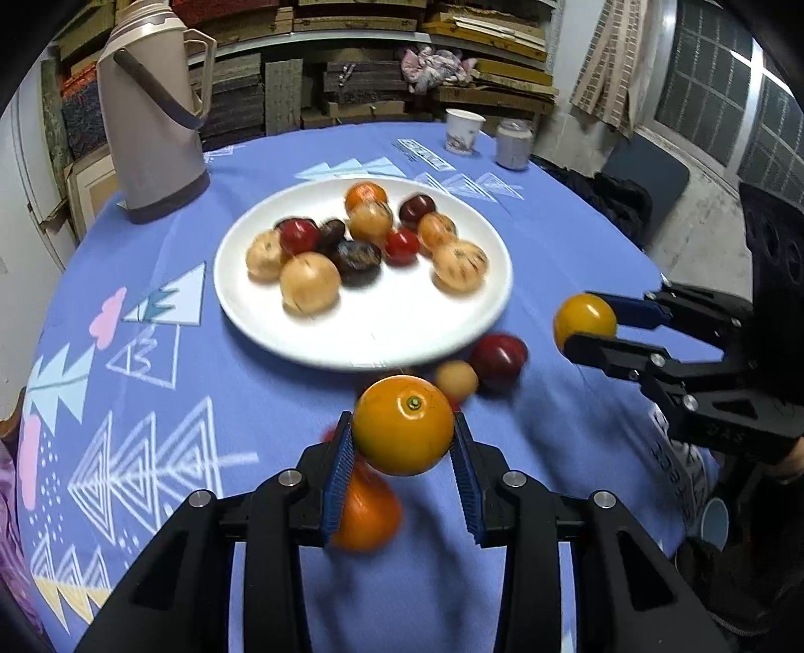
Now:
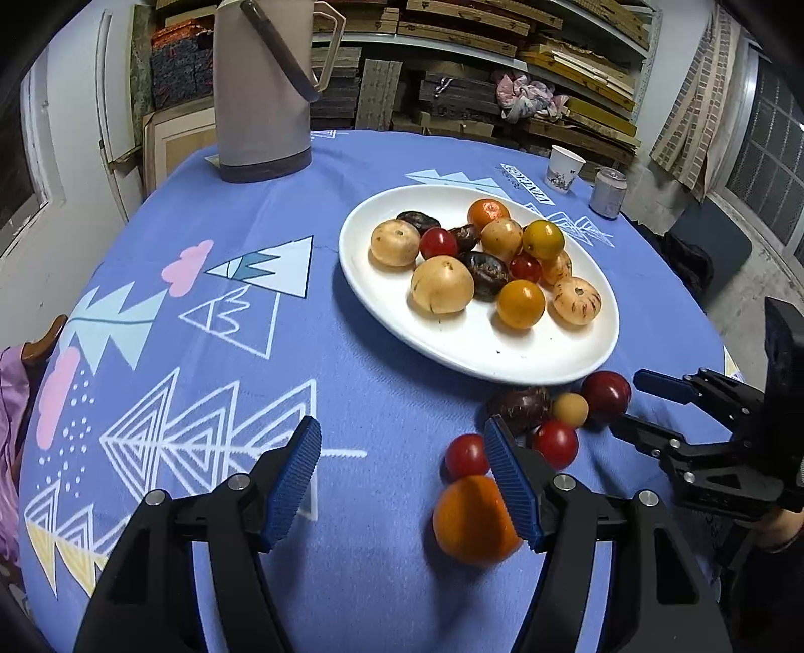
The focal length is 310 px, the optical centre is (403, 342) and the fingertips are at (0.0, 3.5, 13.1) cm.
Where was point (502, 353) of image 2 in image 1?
[377, 336]
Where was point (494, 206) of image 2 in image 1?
[368, 189]
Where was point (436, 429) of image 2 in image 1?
[317, 422]
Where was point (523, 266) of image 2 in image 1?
[398, 242]
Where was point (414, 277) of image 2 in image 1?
[281, 281]
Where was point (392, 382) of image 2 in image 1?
[274, 385]
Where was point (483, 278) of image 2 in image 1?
[350, 266]
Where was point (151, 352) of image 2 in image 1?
[90, 403]
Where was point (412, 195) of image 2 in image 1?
[291, 199]
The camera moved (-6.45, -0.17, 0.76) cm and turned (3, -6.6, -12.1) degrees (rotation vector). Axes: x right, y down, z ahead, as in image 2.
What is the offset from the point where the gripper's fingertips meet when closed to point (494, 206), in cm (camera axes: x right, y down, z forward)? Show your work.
In image 1: (368, 189)
Lens distortion: too large to triangulate
Estimated depth ≈ 28.1 cm
Right of the camera ≈ 9.2 cm
Down from the camera ≈ -13.7 cm
From the fingertips = (right, down, depth) − fingertips = (9.2, -13.7, 28.1) − (0.0, 3.5, 13.1) = (9.2, -17.2, 15.0) cm
Would the fingertips close on that exact spot? no
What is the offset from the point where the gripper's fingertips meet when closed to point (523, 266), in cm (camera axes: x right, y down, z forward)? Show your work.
In image 1: (398, 242)
Lens distortion: too large to triangulate
Estimated depth ≈ 25.2 cm
Right of the camera ≈ 10.6 cm
Down from the camera ≈ -6.6 cm
From the fingertips = (right, down, depth) − fingertips = (10.6, -6.6, 25.2) − (0.0, 3.5, 13.1) = (10.6, -10.1, 12.1) cm
Would the fingertips close on that exact spot? no
